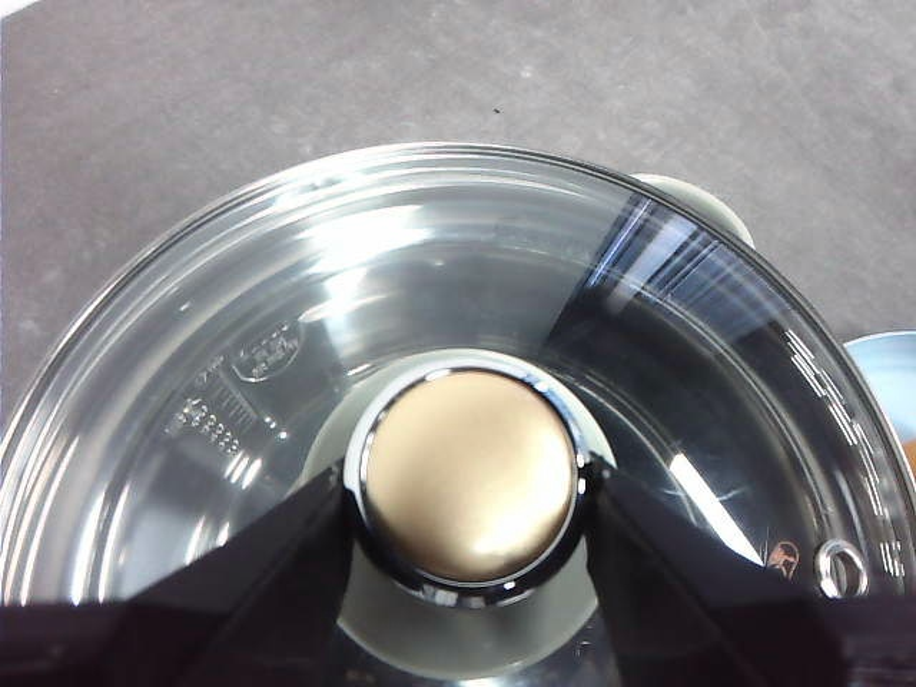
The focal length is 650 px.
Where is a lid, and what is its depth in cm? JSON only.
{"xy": [226, 368], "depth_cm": 17.3}
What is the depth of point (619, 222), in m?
0.178
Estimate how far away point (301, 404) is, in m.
0.184
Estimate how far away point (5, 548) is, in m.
0.142
